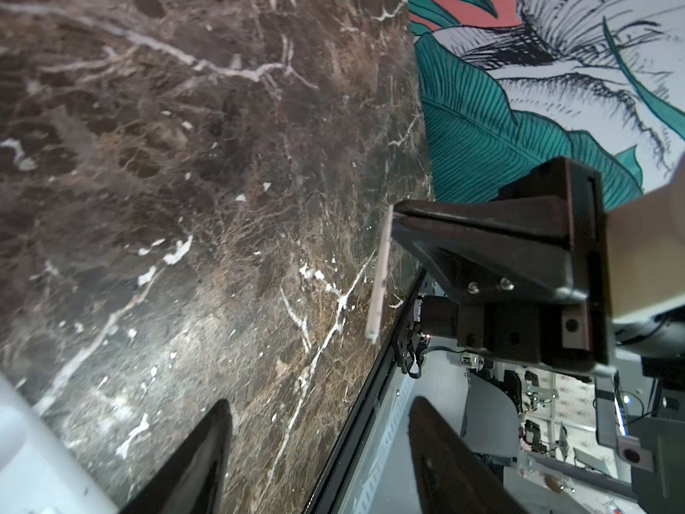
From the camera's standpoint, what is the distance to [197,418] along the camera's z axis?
176 mm

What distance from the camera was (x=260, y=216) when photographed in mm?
218

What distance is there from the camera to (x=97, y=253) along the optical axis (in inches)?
5.11

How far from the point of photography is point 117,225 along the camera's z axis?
0.14 metres

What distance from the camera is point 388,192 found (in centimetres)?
43.1

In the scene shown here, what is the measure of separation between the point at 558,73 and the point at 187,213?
2.118 ft

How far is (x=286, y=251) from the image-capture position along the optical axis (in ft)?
0.80

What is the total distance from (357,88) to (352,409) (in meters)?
0.36

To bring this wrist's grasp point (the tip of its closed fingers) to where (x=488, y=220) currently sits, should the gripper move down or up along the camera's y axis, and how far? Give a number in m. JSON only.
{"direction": "up", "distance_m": 0.064}

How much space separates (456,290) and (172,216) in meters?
0.17

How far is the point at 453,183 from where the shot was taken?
0.69 metres

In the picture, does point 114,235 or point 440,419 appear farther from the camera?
point 114,235

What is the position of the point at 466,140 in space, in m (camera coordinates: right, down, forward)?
(0.260, -0.233, 0.632)

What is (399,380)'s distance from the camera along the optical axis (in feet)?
1.48

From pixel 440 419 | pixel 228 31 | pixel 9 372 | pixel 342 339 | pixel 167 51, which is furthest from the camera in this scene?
pixel 342 339

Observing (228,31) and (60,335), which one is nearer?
(60,335)

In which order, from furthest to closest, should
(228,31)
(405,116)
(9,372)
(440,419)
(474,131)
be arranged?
(474,131)
(405,116)
(228,31)
(9,372)
(440,419)

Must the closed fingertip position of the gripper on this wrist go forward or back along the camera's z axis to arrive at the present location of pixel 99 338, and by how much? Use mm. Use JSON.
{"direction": "forward", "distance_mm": 36}

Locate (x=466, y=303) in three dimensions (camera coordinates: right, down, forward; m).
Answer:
(0.075, 0.027, 0.186)

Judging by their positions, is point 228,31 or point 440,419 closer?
point 440,419

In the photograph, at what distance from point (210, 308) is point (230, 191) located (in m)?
0.07

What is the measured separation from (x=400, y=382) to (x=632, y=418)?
1.995ft

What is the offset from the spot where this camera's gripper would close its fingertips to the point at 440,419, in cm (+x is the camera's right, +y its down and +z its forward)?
(3.6, -0.6, -1.2)

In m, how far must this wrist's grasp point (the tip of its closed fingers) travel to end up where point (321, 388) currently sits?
0.21

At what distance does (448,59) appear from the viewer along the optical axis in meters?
0.58

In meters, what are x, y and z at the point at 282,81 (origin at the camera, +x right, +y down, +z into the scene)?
(-0.051, -0.140, 0.239)

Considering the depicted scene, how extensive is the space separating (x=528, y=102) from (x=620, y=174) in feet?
0.65
